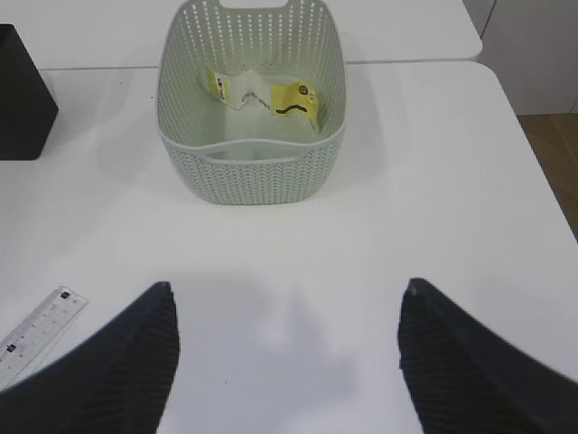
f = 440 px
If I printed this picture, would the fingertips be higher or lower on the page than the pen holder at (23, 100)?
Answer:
lower
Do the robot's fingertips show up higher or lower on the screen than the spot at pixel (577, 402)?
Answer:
higher
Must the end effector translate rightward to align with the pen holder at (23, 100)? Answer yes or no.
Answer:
no
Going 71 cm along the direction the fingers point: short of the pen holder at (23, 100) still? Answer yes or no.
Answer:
no
